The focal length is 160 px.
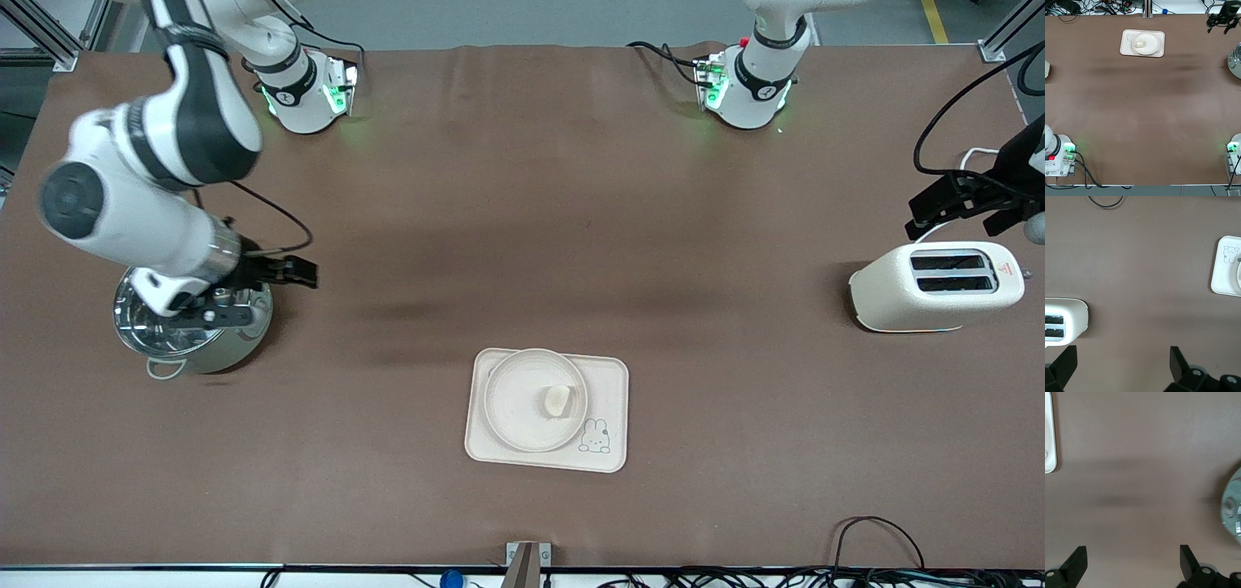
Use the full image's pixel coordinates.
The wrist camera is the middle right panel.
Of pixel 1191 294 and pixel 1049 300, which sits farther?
pixel 1191 294

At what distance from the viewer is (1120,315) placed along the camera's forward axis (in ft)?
2.06

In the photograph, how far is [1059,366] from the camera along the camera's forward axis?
112mm

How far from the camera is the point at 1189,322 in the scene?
0.65 meters

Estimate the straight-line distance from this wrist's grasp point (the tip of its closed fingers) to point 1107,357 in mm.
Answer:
532

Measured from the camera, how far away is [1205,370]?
66.6 centimetres

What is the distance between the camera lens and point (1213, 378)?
4.29 inches

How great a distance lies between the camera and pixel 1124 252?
610 millimetres

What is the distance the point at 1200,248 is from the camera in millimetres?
626

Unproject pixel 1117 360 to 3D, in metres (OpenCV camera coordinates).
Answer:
(-0.104, 0.274, 0.643)

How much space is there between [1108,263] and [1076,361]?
500 mm

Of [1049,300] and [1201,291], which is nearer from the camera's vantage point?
[1049,300]

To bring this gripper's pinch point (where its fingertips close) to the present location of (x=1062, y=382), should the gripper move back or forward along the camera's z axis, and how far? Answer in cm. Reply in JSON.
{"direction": "back", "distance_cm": 4.3}

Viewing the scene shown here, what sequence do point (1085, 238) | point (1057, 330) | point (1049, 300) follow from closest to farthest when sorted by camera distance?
point (1057, 330) → point (1049, 300) → point (1085, 238)

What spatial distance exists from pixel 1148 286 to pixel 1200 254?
240mm

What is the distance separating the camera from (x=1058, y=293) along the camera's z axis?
1.993ft

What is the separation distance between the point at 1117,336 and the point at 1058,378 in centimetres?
53.6

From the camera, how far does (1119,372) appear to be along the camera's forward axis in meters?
0.65

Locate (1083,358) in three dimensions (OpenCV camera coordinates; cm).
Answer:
(-24.7, 26.8, 63.4)

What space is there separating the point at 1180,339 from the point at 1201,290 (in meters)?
0.21

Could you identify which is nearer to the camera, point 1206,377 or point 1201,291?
point 1206,377

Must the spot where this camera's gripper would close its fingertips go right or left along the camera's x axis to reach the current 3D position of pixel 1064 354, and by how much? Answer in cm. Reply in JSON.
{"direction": "left", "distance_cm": 4.5}

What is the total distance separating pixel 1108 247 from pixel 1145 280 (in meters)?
0.20

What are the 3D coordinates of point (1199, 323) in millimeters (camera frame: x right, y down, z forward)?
(227, 118, 649)

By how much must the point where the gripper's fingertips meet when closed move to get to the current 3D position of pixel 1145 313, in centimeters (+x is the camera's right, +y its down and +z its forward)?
(3.0, 1.5, 47.1)

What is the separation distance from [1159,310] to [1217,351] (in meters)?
0.30

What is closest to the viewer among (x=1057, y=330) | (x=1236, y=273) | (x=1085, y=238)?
(x=1057, y=330)
